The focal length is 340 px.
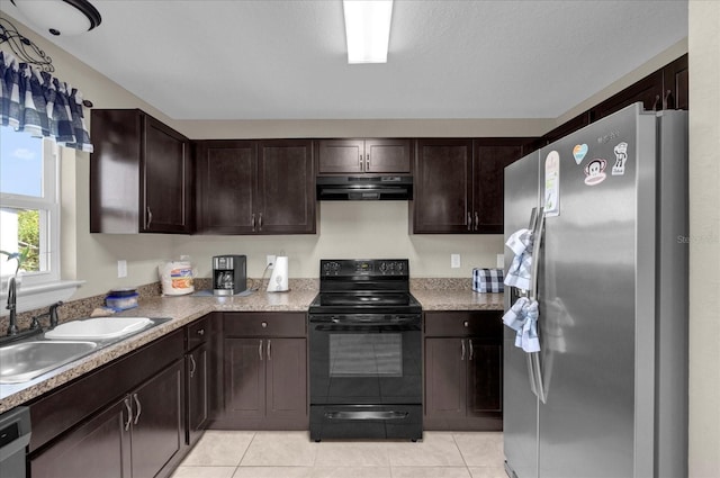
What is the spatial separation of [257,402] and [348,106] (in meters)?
2.34

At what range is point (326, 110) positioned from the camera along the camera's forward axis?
2.89 meters

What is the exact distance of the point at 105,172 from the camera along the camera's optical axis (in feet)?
7.08

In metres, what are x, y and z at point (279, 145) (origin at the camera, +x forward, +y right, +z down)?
(2.82, -0.66, -0.76)

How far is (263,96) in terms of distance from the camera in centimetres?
261

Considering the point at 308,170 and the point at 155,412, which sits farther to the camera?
the point at 308,170

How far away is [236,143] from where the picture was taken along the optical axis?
9.29ft

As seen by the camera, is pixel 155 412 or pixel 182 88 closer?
pixel 155 412

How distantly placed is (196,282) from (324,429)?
1702 millimetres

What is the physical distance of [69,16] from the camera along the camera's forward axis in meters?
1.42

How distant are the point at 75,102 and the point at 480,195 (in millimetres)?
2731

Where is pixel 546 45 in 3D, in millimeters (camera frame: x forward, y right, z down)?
(1935, 1044, -1085)

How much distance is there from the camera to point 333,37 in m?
1.86

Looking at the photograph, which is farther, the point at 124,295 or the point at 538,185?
the point at 124,295

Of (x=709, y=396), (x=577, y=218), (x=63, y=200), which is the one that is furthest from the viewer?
(x=63, y=200)

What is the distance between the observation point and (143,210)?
217 cm

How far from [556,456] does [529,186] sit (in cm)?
115

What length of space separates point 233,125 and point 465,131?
2100 mm

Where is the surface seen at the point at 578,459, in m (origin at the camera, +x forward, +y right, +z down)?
(1.27, 0.81, 0.81)

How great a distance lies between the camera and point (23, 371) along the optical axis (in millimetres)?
1483

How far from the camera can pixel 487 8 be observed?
163 cm

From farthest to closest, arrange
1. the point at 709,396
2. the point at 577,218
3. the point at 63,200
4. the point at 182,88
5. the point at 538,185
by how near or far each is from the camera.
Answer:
1. the point at 182,88
2. the point at 63,200
3. the point at 538,185
4. the point at 577,218
5. the point at 709,396

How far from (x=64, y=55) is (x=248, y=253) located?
1786mm
